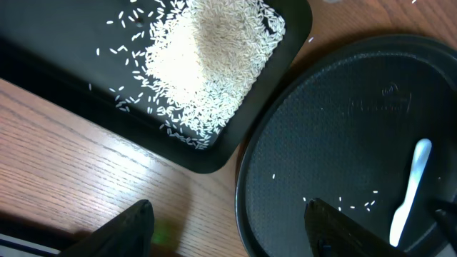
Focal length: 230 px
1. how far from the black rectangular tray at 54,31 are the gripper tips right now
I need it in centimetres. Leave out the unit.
22.8
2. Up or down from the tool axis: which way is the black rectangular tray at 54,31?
up
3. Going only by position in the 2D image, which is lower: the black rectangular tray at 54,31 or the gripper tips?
the gripper tips
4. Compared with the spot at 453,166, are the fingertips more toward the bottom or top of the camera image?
bottom
